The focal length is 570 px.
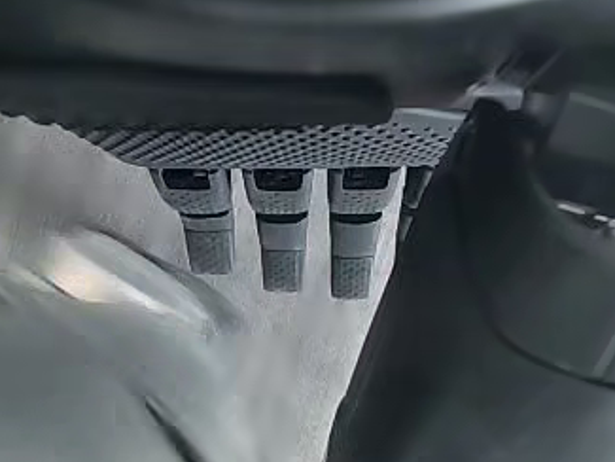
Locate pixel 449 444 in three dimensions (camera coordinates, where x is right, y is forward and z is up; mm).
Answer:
(15, 60, -23)

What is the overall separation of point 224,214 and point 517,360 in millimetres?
105

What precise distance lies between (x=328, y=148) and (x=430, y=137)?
18 mm

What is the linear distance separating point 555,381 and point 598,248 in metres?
0.013

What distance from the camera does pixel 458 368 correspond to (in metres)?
0.057

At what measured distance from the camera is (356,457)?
0.232ft

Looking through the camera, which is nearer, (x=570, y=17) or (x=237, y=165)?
(x=570, y=17)

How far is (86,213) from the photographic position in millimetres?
581

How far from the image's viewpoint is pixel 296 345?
0.717m

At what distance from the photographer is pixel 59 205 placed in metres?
0.570

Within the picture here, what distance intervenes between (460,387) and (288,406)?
2.306 feet

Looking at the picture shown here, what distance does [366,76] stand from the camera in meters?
0.057

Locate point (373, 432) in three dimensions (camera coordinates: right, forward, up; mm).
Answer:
(8, 68, -24)

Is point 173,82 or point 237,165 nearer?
point 173,82

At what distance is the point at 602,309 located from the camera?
0.165ft

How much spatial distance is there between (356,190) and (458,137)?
0.071 metres

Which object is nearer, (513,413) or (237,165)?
(513,413)

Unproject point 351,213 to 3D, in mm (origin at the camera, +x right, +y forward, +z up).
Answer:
(11, 148, 4)

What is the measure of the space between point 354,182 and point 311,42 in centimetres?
7.8

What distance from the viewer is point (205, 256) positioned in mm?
162

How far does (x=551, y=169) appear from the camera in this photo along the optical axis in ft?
0.184
